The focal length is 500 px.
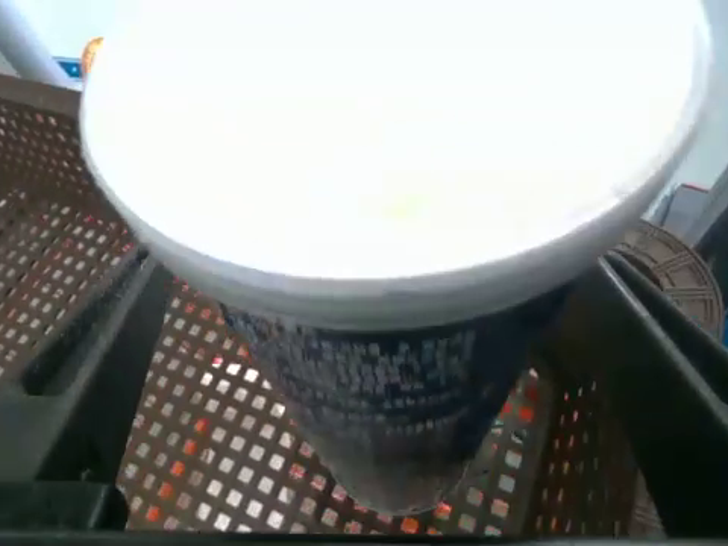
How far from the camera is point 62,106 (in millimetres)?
255

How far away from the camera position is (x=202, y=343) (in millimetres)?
270

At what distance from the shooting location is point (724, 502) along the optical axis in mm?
77

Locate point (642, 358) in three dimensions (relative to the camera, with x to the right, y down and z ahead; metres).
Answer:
(0.053, 0.016, 0.097)

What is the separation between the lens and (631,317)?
0.101 metres

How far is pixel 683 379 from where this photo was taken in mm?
86

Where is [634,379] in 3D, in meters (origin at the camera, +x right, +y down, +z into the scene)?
(0.052, 0.021, 0.098)

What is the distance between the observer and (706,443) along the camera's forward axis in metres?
0.081

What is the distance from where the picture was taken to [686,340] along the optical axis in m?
0.093

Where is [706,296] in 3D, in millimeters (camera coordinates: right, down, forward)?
(115, 8, 173)

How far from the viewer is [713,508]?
79 millimetres

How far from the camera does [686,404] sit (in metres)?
0.085
